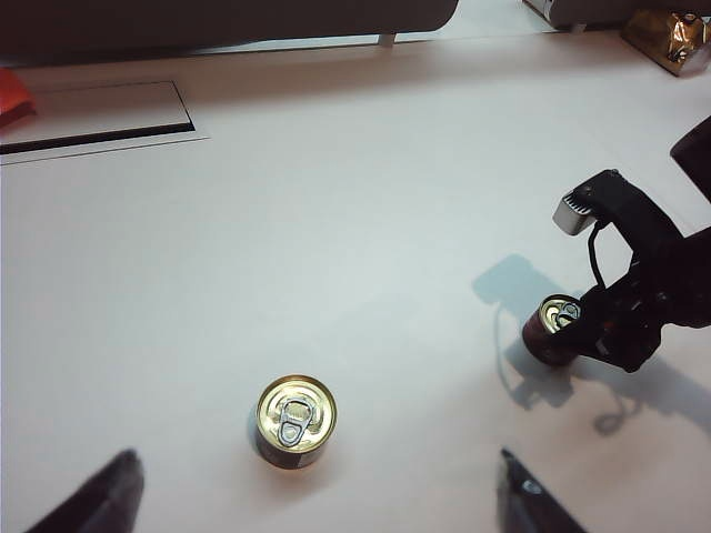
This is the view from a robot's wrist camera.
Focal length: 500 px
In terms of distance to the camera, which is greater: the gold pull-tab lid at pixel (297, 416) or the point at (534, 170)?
That's the point at (534, 170).
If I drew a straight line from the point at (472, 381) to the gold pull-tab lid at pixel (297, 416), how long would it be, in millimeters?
Just about 163 mm.
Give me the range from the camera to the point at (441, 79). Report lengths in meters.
Roughly 0.725 m from the viewpoint.
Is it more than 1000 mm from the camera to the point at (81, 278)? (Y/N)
N
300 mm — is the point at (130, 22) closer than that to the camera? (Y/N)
N
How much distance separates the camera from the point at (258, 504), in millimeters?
Around 336 mm.
